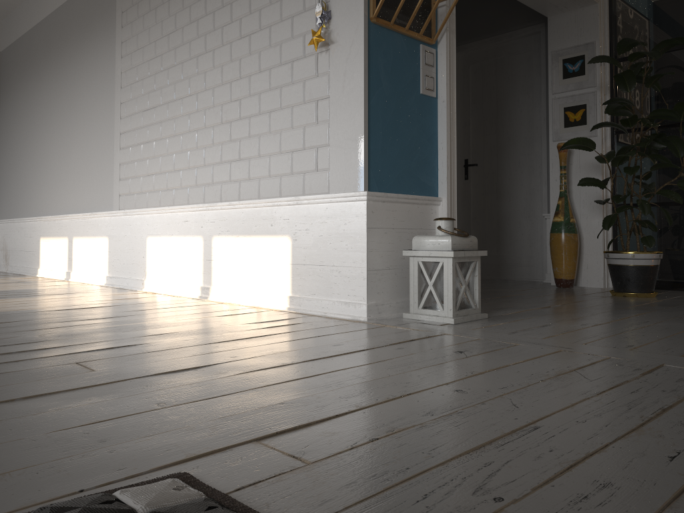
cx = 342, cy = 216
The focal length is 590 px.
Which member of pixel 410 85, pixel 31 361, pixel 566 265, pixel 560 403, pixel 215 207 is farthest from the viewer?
pixel 566 265

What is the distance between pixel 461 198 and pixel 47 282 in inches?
153

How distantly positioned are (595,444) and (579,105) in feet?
13.5

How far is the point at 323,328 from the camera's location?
2497 millimetres

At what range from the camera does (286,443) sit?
3.60 feet

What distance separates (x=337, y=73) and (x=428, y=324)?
49.8 inches

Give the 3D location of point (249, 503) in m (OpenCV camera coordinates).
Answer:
(-0.13, 0.41, 0.85)

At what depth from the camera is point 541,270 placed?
5294mm

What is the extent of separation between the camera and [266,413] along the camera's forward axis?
127cm

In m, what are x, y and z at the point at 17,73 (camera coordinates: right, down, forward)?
(-3.63, -1.59, 6.62)

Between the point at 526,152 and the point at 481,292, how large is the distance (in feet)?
6.16

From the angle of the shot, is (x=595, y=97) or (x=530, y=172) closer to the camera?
(x=595, y=97)

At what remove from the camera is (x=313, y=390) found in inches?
58.3

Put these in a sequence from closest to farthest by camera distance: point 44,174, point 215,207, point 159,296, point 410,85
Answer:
point 410,85, point 215,207, point 159,296, point 44,174

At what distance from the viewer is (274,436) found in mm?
1136

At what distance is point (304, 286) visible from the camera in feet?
9.96

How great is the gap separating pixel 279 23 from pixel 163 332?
178cm

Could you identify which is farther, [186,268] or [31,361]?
[186,268]

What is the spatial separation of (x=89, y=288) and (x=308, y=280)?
2312mm

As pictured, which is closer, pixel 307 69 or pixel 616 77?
pixel 307 69

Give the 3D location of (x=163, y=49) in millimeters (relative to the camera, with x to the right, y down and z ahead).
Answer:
(-1246, -1164, 4135)

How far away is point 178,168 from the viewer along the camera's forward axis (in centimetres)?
395

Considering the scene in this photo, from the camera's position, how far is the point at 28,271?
20.1 feet
